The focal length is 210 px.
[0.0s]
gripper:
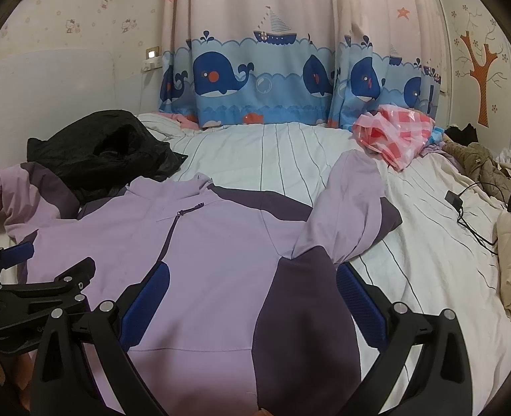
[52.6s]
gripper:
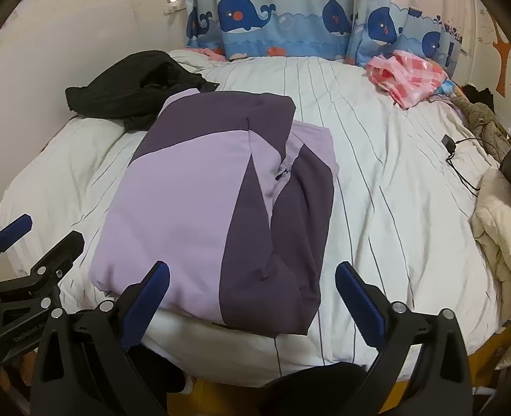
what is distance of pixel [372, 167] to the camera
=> 14.9 inches
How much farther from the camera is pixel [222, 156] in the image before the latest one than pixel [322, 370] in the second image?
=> 19.8 inches
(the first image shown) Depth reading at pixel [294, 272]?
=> 8.1 inches
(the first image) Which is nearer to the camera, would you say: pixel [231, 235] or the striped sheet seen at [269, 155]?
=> pixel [231, 235]
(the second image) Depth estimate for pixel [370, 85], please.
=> 24.9 inches
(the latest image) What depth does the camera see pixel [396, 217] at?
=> 11.5 inches
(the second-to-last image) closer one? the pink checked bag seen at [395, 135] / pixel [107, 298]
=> pixel [107, 298]
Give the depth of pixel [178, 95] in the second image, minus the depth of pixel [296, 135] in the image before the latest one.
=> -15.4 inches
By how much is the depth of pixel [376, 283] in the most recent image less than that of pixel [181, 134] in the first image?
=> 25.2 inches
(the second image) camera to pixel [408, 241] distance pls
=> 10.4 inches
